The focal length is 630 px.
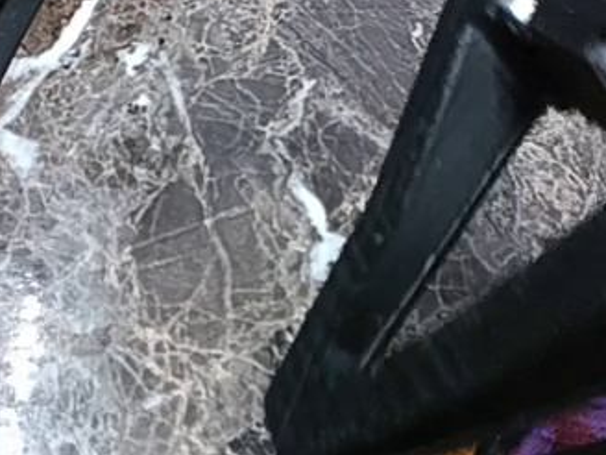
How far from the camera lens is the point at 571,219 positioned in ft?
0.514

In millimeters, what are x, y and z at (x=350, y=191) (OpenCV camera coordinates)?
(11, -8, 146)

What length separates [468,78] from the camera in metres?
0.075

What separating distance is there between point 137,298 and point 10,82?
0.230ft

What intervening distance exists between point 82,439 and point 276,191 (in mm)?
68

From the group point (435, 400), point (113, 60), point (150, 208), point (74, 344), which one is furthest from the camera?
point (113, 60)

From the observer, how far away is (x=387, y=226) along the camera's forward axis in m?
0.077

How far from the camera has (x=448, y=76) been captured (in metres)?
0.074

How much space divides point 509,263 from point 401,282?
75mm

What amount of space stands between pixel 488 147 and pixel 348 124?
83 millimetres

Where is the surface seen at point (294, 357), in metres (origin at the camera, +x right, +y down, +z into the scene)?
(-0.001, 0.017, 0.083)

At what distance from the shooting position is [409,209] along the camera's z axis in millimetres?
76

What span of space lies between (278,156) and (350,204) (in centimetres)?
2.0

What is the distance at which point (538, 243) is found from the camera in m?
0.150

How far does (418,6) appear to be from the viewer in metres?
0.198

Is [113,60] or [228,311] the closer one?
[228,311]

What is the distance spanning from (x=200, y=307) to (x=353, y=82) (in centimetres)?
7.9

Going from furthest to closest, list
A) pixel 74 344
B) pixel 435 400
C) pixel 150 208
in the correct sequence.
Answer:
pixel 150 208 > pixel 74 344 > pixel 435 400

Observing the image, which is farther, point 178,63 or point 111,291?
point 178,63

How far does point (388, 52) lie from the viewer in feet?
0.591

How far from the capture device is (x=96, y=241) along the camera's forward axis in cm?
12.6

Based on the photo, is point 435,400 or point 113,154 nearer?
point 435,400

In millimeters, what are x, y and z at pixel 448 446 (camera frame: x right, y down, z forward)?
(15, 23, 62)
